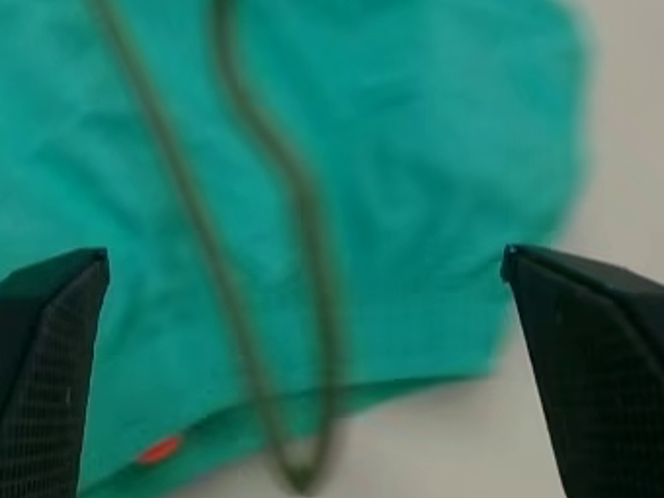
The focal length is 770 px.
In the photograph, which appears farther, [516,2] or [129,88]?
[516,2]

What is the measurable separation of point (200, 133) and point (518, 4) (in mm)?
162

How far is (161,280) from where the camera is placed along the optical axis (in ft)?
0.69

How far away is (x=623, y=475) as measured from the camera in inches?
3.18

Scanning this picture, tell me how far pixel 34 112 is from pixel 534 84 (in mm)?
189

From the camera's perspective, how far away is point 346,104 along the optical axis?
10.24 inches

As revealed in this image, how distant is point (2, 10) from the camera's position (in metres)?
0.21

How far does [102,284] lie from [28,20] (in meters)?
0.14

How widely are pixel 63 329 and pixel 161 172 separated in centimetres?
14.3

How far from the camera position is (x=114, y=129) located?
0.21 meters

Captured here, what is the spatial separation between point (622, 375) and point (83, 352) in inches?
2.32

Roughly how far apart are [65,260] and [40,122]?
0.13 metres

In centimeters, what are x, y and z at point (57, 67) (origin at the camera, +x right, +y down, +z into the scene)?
(-7.9, -5.3, 21.1)

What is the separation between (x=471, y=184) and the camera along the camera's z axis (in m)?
0.26

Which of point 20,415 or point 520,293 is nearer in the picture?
point 20,415

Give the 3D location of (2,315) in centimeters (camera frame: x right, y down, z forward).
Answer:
(-3.3, 0.7, 7.4)

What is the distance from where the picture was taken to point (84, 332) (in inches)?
3.53

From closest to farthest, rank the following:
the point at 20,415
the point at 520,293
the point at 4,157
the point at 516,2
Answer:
the point at 20,415 → the point at 520,293 → the point at 4,157 → the point at 516,2

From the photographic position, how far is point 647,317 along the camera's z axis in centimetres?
8.0

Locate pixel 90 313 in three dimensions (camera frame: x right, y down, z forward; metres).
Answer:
(-0.030, 0.008, 0.093)

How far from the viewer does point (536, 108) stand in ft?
0.97

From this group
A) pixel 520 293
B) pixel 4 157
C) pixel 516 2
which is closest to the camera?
pixel 520 293
